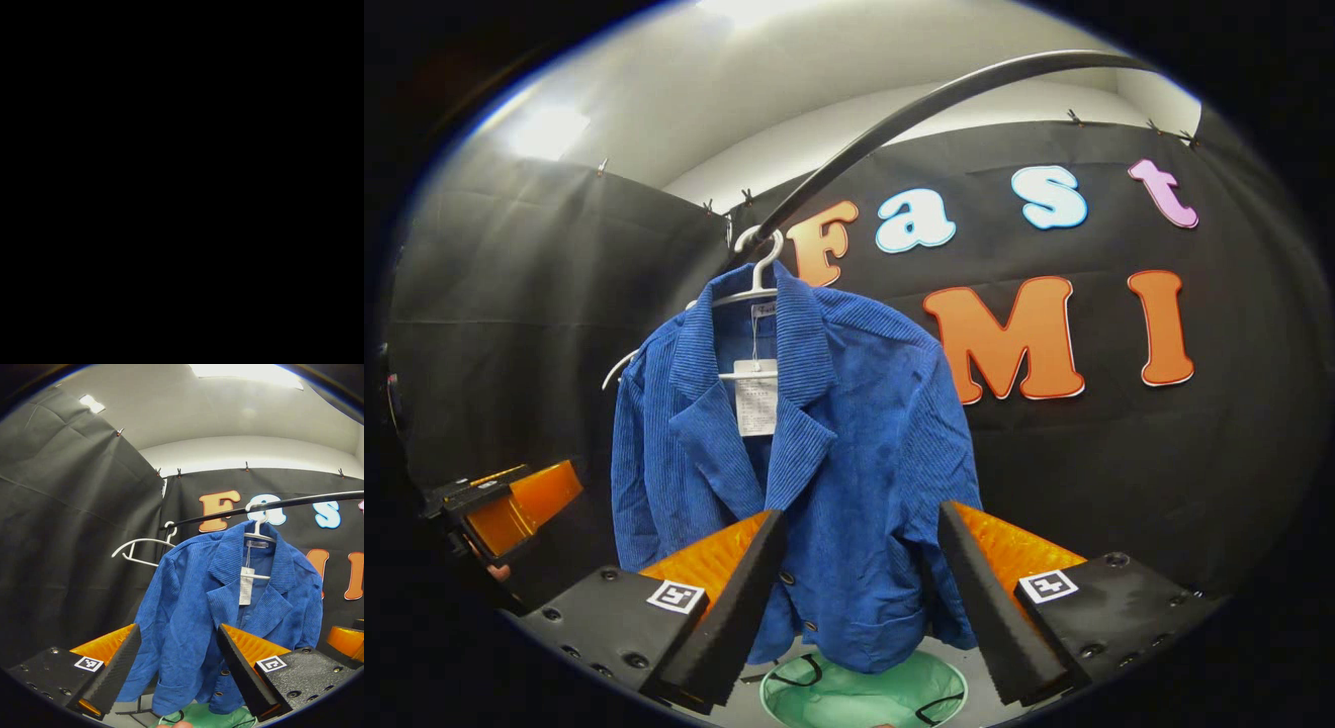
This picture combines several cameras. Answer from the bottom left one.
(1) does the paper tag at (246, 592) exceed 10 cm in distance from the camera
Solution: yes
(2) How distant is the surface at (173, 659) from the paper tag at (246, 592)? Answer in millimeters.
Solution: Looks like 217 mm.
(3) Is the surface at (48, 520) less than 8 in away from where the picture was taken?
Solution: no
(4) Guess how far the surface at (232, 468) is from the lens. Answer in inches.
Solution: 39.0 in, roughly.
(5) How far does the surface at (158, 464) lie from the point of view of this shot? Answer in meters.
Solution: That's 1.693 m.
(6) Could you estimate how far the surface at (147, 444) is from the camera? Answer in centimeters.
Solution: Roughly 174.2 cm from the viewpoint.
